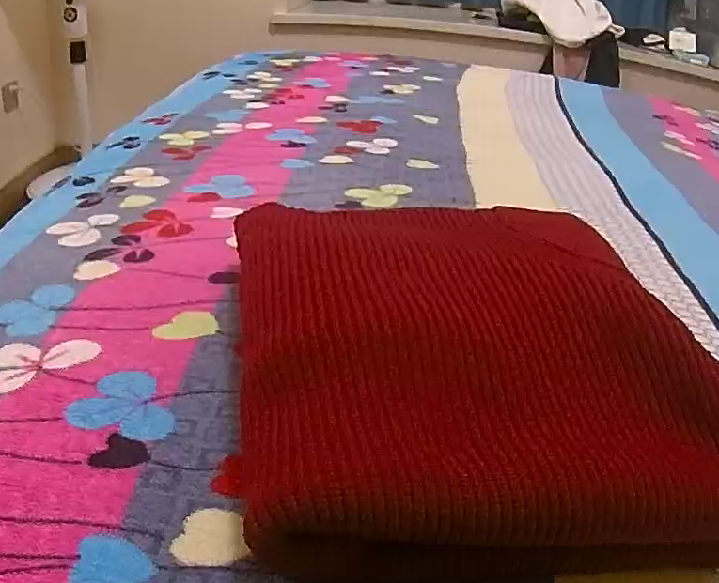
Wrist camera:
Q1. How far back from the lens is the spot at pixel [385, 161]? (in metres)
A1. 0.850 metres

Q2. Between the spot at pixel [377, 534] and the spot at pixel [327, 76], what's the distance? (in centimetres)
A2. 119.4 centimetres

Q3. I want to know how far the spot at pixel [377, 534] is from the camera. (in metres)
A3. 0.255 metres

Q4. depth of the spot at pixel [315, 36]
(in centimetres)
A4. 209.3 centimetres

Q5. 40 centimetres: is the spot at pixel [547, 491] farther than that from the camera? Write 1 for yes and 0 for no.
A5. 0

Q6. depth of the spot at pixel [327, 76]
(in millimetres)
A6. 1329 millimetres

